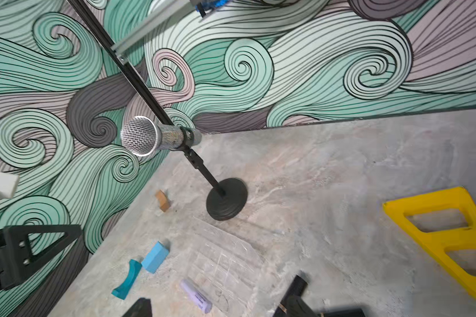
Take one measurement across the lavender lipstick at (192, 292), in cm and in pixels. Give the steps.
Physical span ≈ 7.7 cm
Endpoints: (181, 281), (210, 310)
Span in pixels = sqrt((210 - 181)^2 + (310 - 281)^2) = 41 px
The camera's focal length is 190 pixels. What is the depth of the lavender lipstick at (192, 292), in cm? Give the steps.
Depth = focal length * physical span / span in pixels = 190 * 7.7 / 41 = 35.7 cm
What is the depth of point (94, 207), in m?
0.639
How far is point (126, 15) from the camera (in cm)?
57.3
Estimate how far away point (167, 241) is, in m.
0.461
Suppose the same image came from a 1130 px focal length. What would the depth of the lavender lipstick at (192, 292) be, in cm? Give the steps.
Depth = focal length * physical span / span in pixels = 1130 * 7.7 / 41 = 212.2 cm
